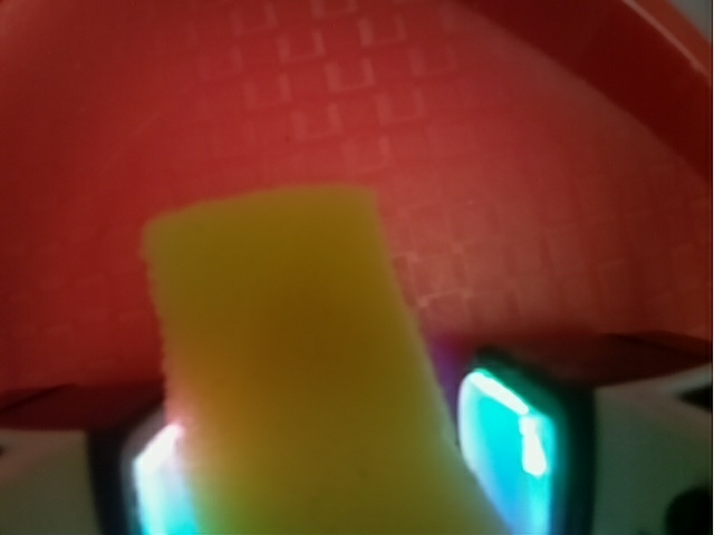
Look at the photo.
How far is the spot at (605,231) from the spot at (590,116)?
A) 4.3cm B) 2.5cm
B)
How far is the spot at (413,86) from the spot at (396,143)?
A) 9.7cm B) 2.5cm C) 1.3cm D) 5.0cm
C)
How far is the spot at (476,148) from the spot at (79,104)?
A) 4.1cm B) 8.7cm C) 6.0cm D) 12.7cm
B)
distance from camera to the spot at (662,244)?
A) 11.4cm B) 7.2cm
B)
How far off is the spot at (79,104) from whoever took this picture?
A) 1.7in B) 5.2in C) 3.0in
C)
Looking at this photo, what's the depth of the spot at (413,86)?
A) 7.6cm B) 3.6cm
A)
